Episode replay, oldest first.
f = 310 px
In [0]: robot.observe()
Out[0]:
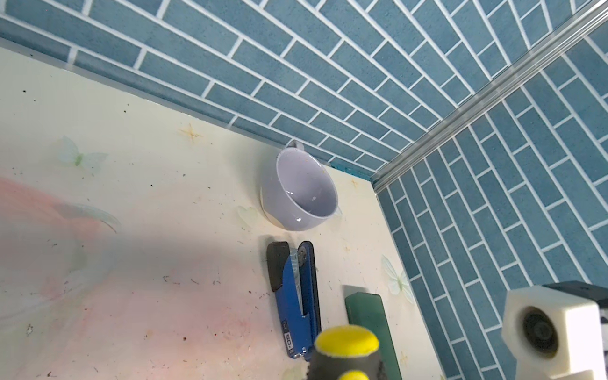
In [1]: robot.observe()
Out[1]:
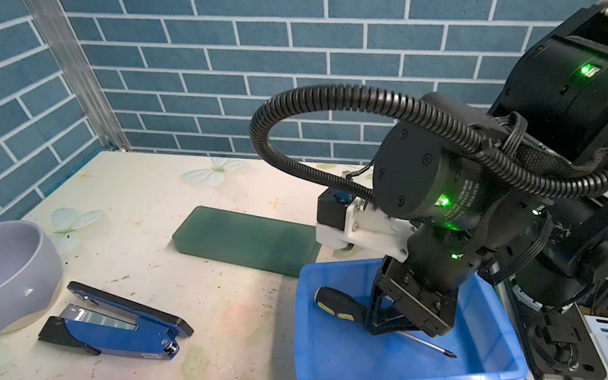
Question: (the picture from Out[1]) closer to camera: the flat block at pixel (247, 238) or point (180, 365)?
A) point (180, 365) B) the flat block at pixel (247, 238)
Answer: A)

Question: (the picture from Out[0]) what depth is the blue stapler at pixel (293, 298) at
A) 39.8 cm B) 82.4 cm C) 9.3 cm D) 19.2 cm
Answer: A)

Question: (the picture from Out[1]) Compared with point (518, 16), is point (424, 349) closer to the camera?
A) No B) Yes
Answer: B)

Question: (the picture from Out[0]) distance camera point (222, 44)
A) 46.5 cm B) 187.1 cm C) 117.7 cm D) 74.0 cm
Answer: A)

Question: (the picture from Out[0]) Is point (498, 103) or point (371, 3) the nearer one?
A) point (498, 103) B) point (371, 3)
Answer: B)

